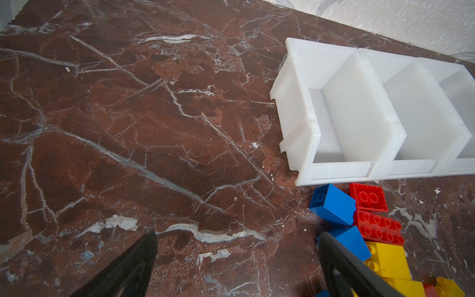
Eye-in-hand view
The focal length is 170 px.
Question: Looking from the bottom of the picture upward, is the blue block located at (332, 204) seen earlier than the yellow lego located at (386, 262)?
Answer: no

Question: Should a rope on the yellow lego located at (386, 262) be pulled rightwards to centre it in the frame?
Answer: no

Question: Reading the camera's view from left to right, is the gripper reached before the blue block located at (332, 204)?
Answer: yes

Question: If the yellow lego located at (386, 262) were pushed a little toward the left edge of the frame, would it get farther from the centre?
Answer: no

